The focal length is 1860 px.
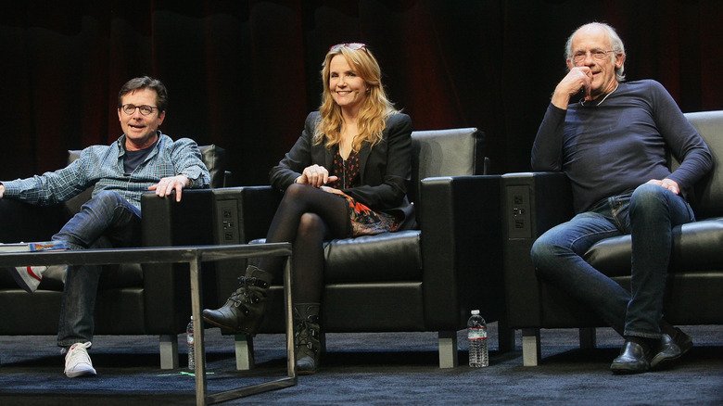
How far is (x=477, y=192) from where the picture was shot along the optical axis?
6.10 m

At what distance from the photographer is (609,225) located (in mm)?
5797

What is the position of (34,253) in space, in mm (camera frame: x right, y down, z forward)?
(-794, 123, 4520)

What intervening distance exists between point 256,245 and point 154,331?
179 cm

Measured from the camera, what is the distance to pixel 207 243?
22.1 ft

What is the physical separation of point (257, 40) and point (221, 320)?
4.21 meters

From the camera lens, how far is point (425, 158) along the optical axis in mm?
6969

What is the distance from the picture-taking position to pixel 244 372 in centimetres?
605

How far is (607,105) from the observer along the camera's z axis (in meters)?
6.29

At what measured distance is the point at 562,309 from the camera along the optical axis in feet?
18.4

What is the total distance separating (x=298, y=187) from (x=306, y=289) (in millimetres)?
385

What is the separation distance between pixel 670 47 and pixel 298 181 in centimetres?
228

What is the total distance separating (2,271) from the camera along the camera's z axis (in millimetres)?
6648

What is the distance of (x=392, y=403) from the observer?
14.6 feet

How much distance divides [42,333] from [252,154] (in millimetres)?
3153

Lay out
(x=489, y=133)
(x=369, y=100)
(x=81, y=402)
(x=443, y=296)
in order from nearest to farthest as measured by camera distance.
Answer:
(x=81, y=402) → (x=443, y=296) → (x=369, y=100) → (x=489, y=133)

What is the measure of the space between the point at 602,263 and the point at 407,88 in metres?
3.55

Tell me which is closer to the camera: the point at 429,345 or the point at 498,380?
the point at 498,380

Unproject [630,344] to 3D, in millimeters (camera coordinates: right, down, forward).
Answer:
(745, 391, 5141)

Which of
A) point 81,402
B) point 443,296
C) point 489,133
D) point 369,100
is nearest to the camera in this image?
point 81,402

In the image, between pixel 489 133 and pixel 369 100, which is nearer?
pixel 369 100

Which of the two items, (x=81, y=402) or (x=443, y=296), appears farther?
(x=443, y=296)

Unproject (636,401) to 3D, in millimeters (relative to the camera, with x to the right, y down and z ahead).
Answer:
(613, 444, 4148)
